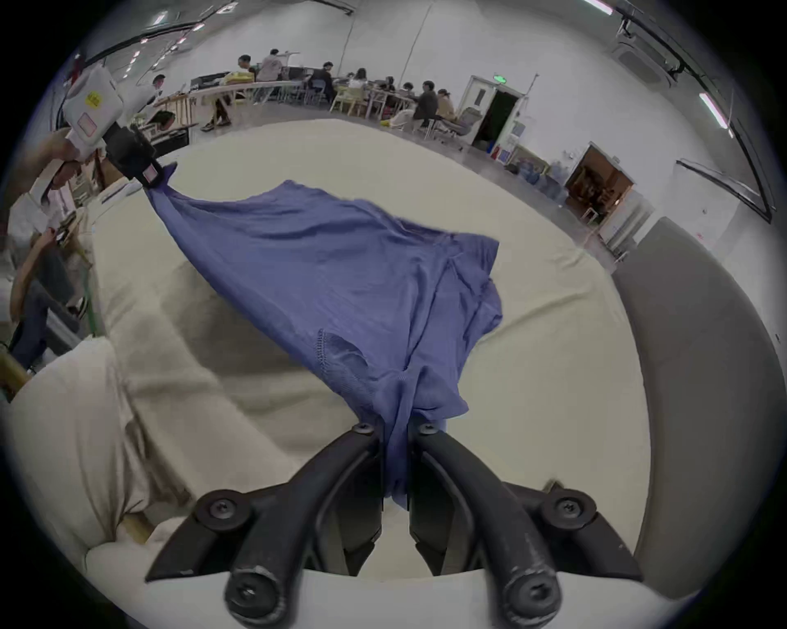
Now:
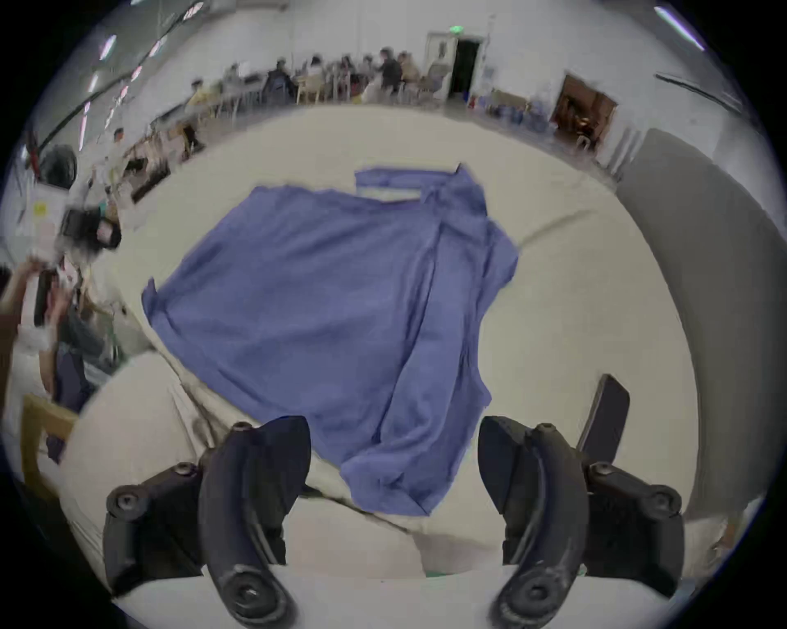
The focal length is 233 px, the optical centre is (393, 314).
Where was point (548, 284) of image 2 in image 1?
[521, 371]
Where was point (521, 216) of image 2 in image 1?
[513, 287]
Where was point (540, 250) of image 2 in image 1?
[522, 330]
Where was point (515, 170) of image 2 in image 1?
[518, 236]
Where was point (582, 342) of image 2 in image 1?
[541, 439]
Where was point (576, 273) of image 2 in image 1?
[554, 362]
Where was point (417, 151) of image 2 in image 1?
[429, 190]
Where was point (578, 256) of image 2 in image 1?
[560, 344]
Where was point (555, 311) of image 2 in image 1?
[522, 401]
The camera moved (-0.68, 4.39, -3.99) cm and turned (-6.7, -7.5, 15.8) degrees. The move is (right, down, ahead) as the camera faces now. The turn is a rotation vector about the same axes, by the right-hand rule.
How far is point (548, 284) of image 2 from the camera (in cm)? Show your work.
Match in image 1: (521, 371)
Lens distortion: too large to triangulate
Depth by eye ~ 37.4 cm
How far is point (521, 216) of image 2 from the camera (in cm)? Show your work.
Match in image 1: (513, 287)
Lens distortion: too large to triangulate
Depth by eye ~ 50.6 cm
